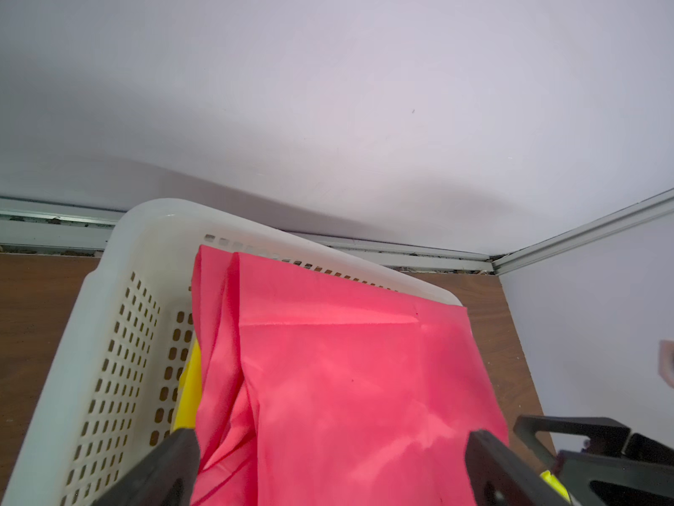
Q: The cloth at column 349, row 392 sits on which side of the fingers, left or right?
A: For the cloth at column 349, row 392, it's right.
Q: Tell me the gap between the fingertips and the white perforated basket at column 104, row 408. [meters] A rough figure will do.
A: About 0.15 metres from the white perforated basket at column 104, row 408.
Q: What distance along the pointing axis separates the jaws from the cloth at column 349, row 392? [meters] A rough figure will do.
A: Roughly 0.08 metres.
